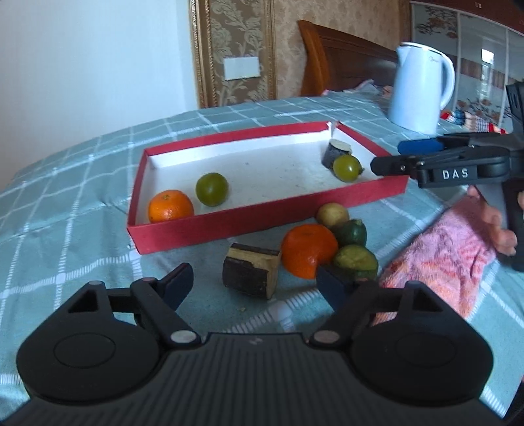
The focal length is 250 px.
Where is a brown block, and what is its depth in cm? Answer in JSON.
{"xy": [251, 274], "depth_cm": 15.3}
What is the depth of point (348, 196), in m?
0.231
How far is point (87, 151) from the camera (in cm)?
44.1
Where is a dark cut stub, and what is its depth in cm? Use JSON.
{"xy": [337, 151], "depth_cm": 30.0}
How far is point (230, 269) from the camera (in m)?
0.157
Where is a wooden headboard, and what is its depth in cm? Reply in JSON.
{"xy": [344, 59], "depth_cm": 119.4}
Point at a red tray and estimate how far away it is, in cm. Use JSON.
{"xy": [229, 226], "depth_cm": 20.9}
